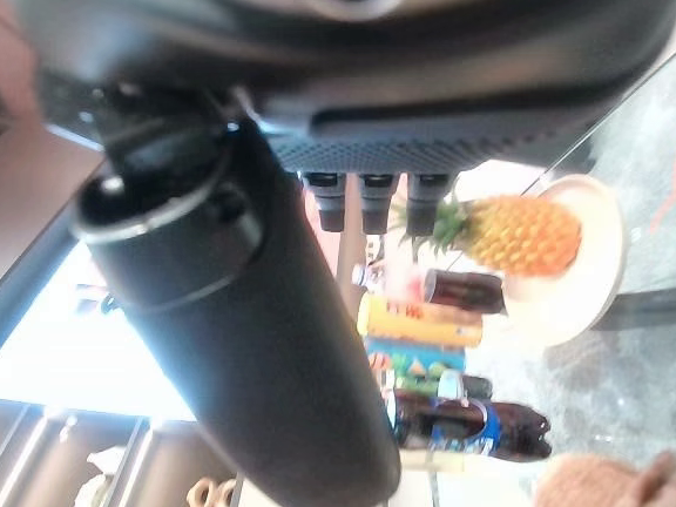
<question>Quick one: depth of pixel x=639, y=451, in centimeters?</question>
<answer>Estimated at 30.8 cm.</answer>
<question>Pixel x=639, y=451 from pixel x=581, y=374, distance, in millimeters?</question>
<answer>81 mm</answer>
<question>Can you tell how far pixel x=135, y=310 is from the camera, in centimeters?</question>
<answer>5.6 cm, roughly.</answer>
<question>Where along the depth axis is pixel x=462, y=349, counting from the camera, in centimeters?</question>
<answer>Approximately 58.4 cm.</answer>
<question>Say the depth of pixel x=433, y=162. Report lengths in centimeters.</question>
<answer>It's roughly 7.7 cm from the lens.</answer>
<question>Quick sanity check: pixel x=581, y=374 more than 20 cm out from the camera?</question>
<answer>yes</answer>
